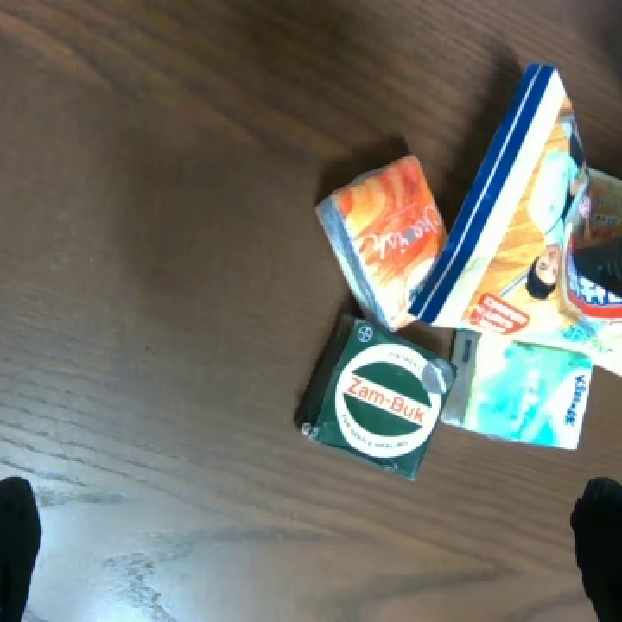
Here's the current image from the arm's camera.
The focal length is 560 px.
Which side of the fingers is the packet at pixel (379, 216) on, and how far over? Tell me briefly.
I'd say 3.7 cm right.
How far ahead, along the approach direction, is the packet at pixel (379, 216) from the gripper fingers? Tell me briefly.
It's 18.8 cm.
